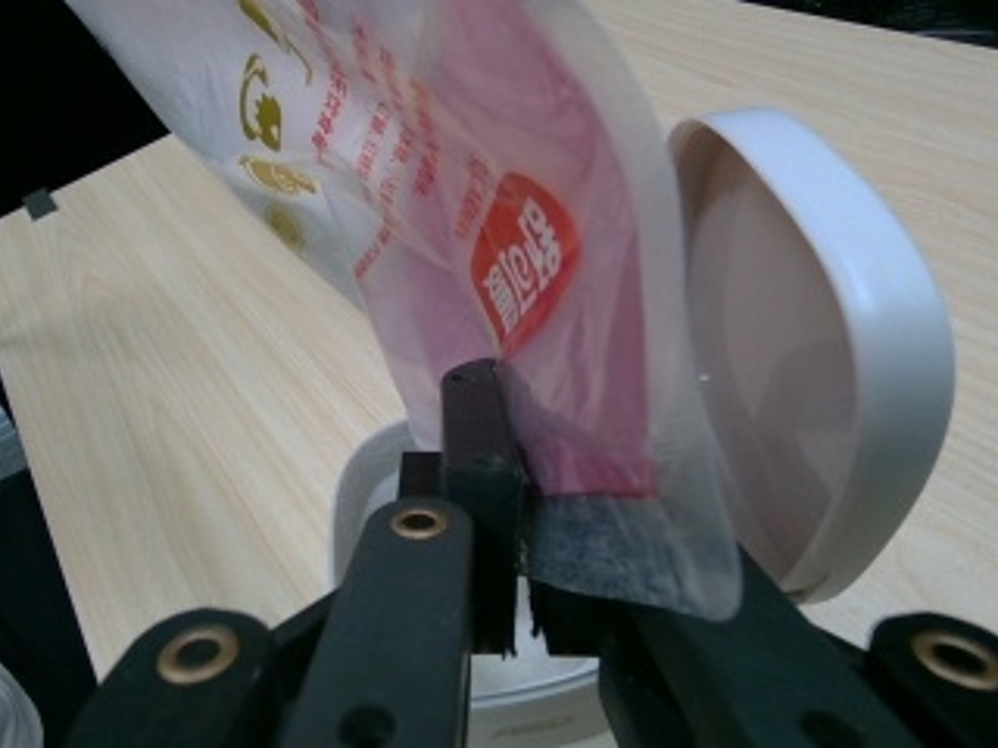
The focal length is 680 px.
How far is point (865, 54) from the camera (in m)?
0.444
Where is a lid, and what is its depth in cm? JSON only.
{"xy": [799, 347], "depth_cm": 10.0}
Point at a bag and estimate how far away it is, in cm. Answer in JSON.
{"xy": [460, 188], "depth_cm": 9.4}
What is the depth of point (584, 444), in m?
0.073
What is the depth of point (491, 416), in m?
0.092
